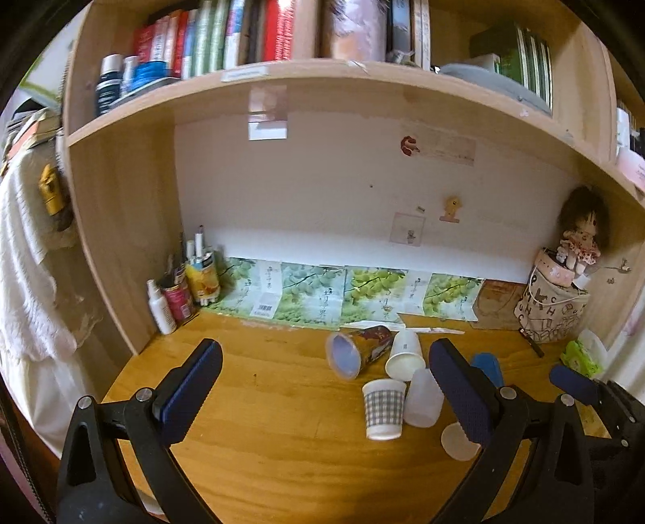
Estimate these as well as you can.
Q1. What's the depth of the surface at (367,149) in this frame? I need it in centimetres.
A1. 44.1 centimetres

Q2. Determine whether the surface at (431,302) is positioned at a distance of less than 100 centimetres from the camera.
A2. Yes

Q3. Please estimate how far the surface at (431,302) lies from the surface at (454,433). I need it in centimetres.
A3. 36.8 centimetres

